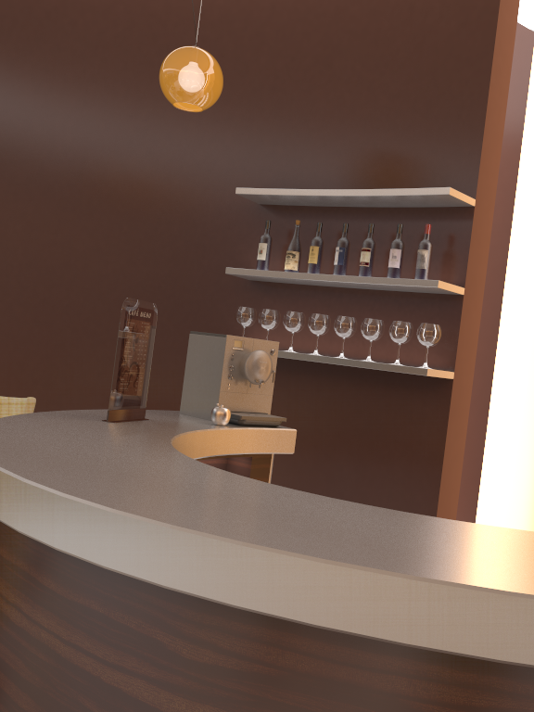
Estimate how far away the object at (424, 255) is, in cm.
410.2
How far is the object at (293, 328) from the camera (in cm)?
448.6
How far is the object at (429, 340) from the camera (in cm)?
404.4
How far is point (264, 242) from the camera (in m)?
4.558
